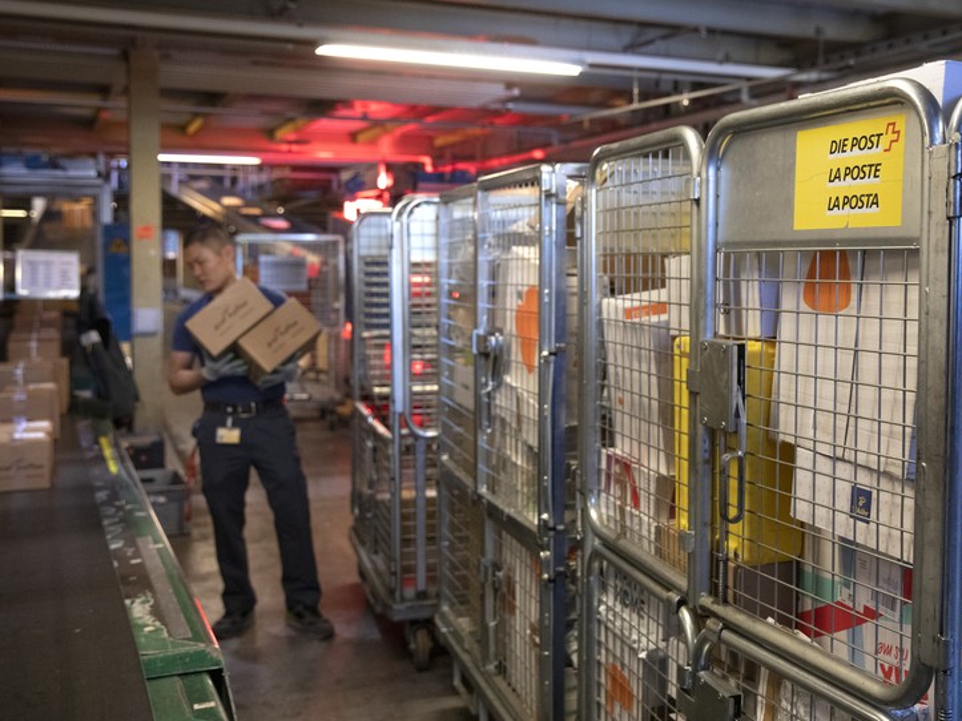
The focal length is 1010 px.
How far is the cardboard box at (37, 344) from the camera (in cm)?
691.8
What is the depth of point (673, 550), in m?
2.283
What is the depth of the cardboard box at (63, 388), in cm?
656.2
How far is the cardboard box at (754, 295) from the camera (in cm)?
195.2
